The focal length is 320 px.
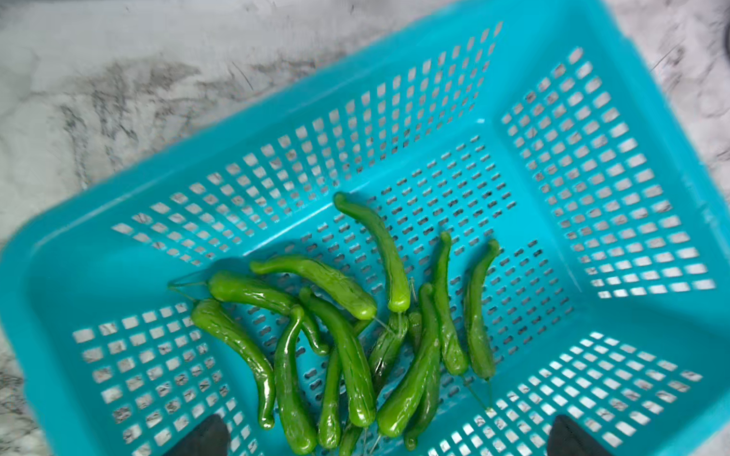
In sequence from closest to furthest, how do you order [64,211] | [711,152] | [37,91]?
[64,211] → [37,91] → [711,152]

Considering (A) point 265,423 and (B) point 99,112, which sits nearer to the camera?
(A) point 265,423

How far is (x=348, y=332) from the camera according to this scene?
8.88 inches

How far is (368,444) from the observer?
0.794ft

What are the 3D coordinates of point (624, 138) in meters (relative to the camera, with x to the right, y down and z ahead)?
(0.166, -0.053, 0.203)

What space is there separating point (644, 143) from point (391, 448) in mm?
265

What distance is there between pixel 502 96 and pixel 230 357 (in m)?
0.291

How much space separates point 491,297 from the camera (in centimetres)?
26.7

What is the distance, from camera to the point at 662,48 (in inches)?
12.40

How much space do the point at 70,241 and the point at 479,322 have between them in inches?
10.10

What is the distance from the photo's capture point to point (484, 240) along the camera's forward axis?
27.3cm

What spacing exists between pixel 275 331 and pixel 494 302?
180mm

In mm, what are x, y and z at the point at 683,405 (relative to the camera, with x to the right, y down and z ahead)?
(182, 95, 172)

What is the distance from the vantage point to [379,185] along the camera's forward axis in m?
0.276

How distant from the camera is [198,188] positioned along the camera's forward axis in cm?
18.7

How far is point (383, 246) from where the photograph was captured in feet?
0.792

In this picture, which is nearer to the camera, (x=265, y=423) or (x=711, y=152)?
(x=265, y=423)

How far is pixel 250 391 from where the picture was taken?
241 millimetres

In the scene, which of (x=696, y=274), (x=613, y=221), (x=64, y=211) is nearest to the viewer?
(x=64, y=211)

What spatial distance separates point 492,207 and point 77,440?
29.2 cm

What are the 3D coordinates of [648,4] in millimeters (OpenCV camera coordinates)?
(283, -209, 322)

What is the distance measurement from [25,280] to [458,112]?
0.917 ft

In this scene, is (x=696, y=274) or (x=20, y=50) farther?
(x=20, y=50)
